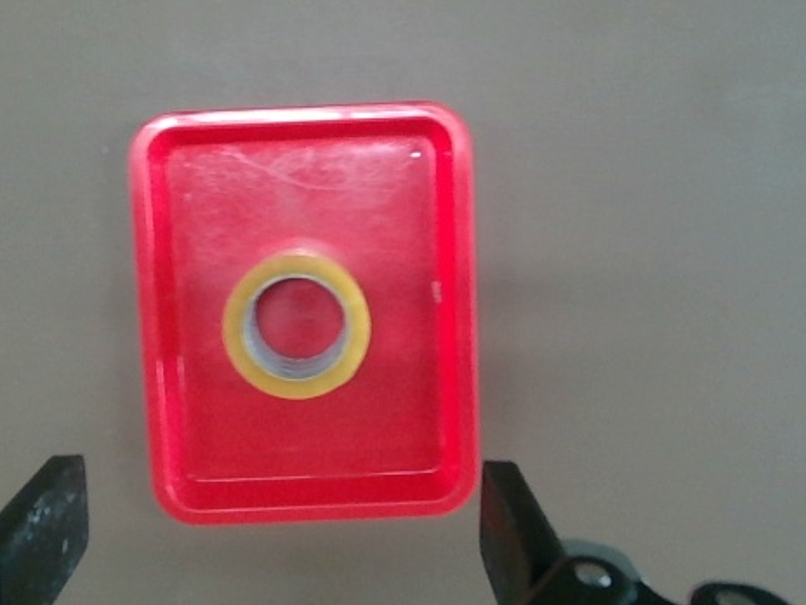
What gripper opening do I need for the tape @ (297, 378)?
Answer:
approx. 11.1 cm
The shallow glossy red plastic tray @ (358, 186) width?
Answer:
approx. 26.5 cm
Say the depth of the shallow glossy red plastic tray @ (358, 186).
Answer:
approx. 55.2 cm
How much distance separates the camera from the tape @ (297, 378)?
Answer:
approx. 51.5 cm
